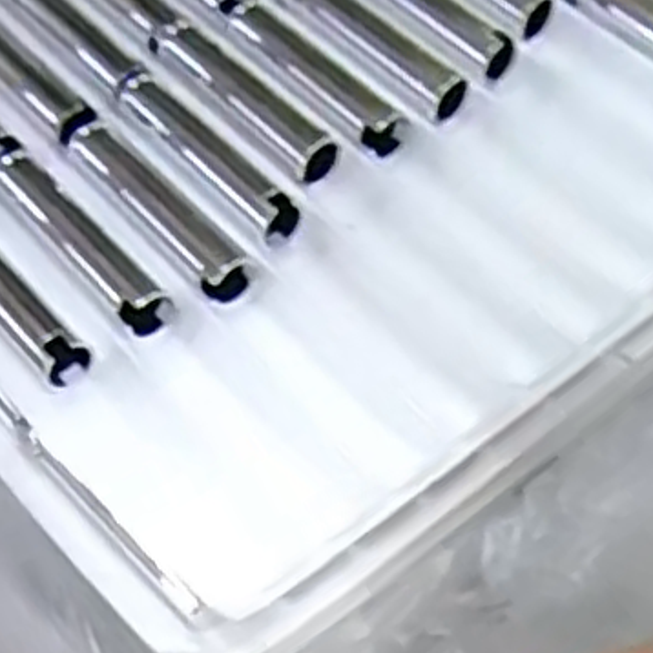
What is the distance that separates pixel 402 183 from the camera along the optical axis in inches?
17.34

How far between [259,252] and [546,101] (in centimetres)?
14.6

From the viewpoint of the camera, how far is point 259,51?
480mm

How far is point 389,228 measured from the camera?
0.432 m

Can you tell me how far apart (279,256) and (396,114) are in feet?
0.233

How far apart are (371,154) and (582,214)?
100 mm

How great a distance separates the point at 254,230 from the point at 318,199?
1.48 inches

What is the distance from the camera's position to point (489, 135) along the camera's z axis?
0.464 meters

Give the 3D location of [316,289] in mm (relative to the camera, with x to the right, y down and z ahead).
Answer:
(-4, -13, 421)

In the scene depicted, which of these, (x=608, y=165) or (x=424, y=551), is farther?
(x=608, y=165)

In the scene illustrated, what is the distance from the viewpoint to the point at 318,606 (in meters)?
0.352

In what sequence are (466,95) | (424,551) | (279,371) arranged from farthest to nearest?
(466,95)
(279,371)
(424,551)

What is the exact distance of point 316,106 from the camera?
454mm

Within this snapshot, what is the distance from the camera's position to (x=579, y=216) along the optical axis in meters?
0.479

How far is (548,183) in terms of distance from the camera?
18.69 inches

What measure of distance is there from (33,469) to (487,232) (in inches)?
7.68

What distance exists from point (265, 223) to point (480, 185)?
9.5cm

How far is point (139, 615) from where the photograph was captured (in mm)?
352

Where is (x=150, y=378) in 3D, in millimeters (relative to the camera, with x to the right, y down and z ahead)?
(-62, 19, 397)

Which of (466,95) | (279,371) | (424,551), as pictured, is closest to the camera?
(424,551)

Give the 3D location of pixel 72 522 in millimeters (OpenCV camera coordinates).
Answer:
(-86, 67, 379)

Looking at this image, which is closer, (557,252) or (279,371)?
(279,371)
